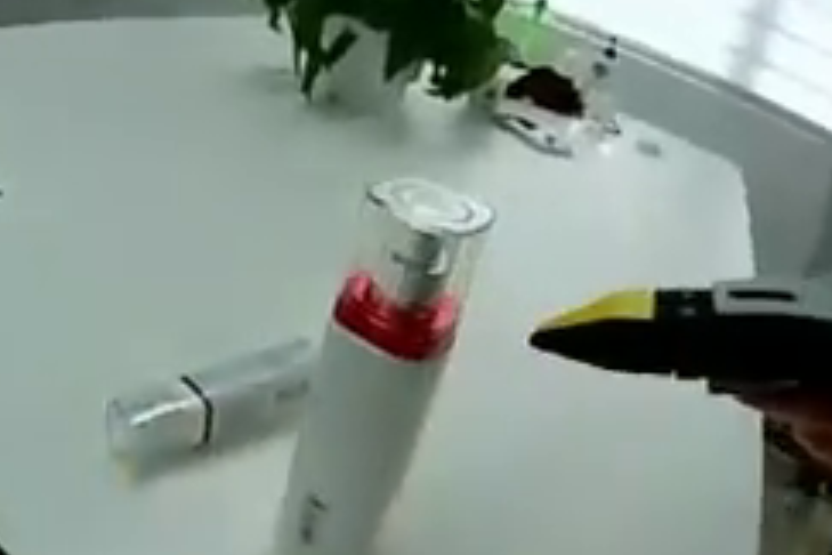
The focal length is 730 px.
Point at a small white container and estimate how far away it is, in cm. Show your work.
Position in the image: (398, 306)
Edges: (319, 360), (433, 396)
Span in the image = sqrt((433 - 319)^2 + (396 - 360)^2) = 120 px
Physical span ≈ 4.2 cm
Depth = focal length * physical span / span in the image = 730 * 4.2 / 120 = 25.6 cm
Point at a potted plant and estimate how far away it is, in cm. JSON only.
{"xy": [392, 5], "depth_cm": 85.4}
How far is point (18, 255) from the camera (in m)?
0.455
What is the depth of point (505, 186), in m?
0.859
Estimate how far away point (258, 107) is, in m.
0.888
